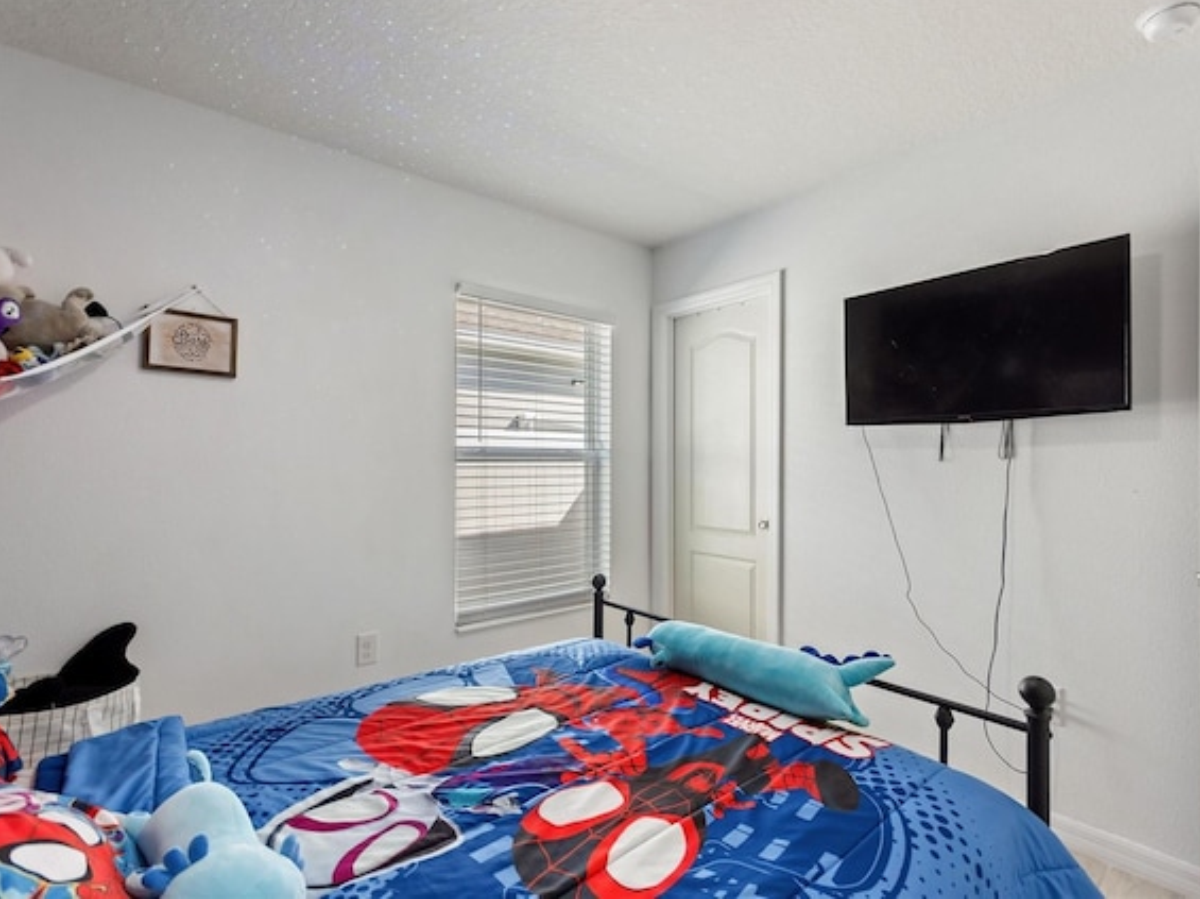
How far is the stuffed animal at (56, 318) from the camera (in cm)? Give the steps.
Edge pixels: (7, 328), (114, 326)
Actual span ~ 31.2 cm
Span in pixels = sqrt((114 - 7)**2 + (328 - 326)**2) = 107 px
Focal length ~ 670 px
Depth = focal length * actual span / span in pixels = 670 * 31.2 / 107 = 195.4 cm
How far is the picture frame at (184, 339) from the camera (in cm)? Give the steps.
Edge pixels: (142, 337), (238, 347)
Actual span ~ 33.3 cm
Span in pixels = sqrt((238 - 142)**2 + (347 - 337)**2) = 97 px
Depth = focal length * actual span / span in pixels = 670 * 33.3 / 97 = 230.0 cm
